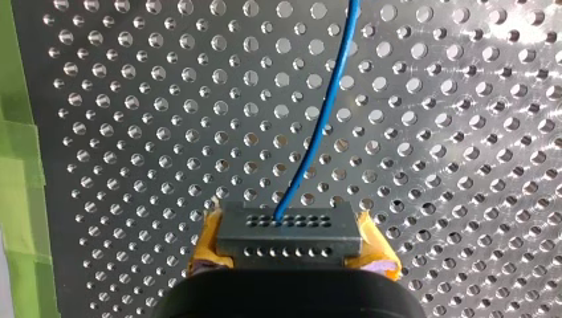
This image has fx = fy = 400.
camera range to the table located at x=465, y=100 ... 24.1 centimeters
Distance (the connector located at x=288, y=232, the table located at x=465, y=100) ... 17.8 centimeters
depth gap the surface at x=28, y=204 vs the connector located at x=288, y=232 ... 18.8 centimeters
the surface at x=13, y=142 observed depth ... 28.6 centimeters
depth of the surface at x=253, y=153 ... 26.8 centimeters
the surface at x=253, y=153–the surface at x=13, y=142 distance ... 17.3 centimeters
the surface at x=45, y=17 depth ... 25.3 centimeters
